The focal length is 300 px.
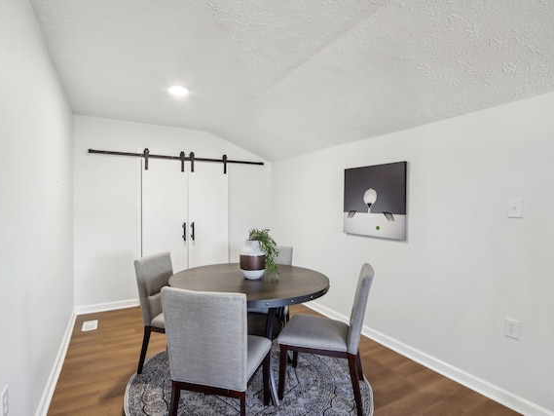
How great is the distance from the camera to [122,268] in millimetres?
3736

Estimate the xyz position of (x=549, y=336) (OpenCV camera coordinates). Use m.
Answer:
(1.62, 0.76, 1.85)

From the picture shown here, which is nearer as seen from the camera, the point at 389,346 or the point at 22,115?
the point at 22,115

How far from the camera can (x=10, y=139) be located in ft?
4.23

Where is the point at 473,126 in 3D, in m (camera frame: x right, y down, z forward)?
(1.40, -0.58, 2.20)

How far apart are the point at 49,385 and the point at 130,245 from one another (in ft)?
6.52

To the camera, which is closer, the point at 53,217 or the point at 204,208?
the point at 53,217

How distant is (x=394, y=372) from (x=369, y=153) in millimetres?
1940

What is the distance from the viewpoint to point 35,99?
5.60ft

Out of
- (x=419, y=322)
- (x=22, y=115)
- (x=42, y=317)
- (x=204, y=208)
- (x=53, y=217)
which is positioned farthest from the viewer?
(x=204, y=208)

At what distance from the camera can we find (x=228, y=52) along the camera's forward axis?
2077 millimetres

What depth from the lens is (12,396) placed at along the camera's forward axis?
127 centimetres

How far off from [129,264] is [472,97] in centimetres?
391

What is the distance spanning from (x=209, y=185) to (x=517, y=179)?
3.39 meters

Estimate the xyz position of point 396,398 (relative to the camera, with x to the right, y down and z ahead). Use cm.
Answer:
(79, 127, 204)

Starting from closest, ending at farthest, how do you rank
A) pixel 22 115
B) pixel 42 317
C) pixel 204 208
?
pixel 22 115, pixel 42 317, pixel 204 208

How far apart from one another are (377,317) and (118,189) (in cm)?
331

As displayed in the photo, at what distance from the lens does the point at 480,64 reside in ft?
5.86

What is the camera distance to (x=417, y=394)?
2097mm

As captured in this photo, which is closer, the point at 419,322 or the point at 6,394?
the point at 6,394

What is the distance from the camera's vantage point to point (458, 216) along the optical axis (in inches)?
90.9

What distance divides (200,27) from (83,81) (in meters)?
1.45

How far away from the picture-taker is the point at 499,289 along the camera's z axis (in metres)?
2.08
